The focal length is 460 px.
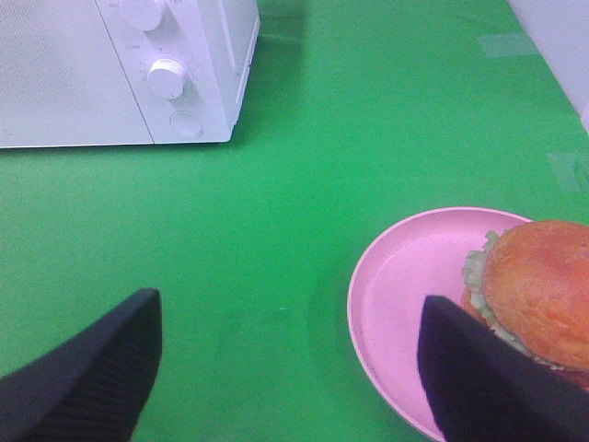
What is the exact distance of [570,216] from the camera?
1.450ft

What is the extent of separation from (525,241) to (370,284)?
0.480ft

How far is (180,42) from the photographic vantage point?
434mm

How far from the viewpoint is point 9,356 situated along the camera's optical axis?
0.396m

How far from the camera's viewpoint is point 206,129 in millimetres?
512

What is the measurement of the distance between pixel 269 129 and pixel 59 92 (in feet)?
0.748

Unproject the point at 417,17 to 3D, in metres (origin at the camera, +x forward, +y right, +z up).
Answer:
(0.698, 0.184, 0.282)

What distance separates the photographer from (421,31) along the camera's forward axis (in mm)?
671

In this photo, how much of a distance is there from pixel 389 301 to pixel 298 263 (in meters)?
0.090

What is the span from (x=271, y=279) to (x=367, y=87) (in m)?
0.305

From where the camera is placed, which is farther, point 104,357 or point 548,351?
point 548,351

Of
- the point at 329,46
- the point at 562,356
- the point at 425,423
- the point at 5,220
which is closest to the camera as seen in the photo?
the point at 562,356

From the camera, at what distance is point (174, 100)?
483 millimetres

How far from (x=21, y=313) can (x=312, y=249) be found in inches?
10.66

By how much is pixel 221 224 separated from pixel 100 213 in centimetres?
13.4

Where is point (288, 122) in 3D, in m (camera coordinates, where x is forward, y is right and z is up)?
(0.565, -0.008, 0.101)

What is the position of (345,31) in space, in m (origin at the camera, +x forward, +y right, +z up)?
(0.689, 0.075, 0.257)

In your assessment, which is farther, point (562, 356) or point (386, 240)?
point (386, 240)

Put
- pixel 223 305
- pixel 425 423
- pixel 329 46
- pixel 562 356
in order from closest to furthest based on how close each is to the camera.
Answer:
pixel 562 356, pixel 425 423, pixel 223 305, pixel 329 46

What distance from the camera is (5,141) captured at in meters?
0.533

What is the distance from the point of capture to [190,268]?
437mm

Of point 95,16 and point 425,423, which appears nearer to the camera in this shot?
point 425,423

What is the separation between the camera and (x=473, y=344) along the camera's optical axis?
0.090 meters
